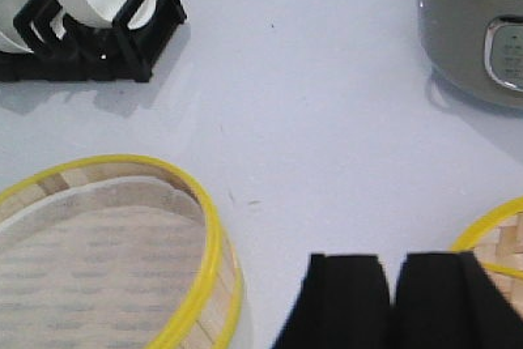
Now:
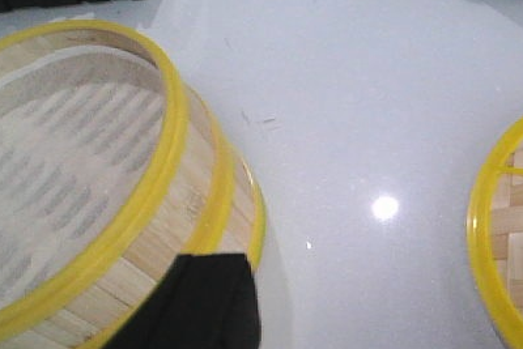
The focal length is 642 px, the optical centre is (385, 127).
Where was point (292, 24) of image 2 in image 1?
[282, 116]
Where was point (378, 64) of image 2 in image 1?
[357, 159]
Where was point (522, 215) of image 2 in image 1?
hidden
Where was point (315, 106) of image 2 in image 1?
[297, 192]
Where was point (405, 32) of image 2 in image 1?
[384, 132]
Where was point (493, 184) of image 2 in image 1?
hidden
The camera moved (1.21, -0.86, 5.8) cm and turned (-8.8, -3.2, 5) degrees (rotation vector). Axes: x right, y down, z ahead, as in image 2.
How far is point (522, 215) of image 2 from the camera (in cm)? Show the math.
Same point in image 1: hidden, so can't triangulate
Depth ≈ 38.8 cm
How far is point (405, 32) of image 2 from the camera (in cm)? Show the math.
Same point in image 1: (384, 132)
Lens distortion: small
With the camera's turn undone = (384, 132) rotated by (8.8, 3.2, -5) degrees = (416, 31)
Parallax in x = 416 - 405 = 11 px
Pixels from centre = 416 - 385 = 31 px
Depth = (focal length * move right - pixels from centre * move ahead) / parallax = (642 * 1.21 - 31 * 5.8) / 11 = (776.82 - 179.8) / 11 = 597.02 / 11 = 54.3 cm
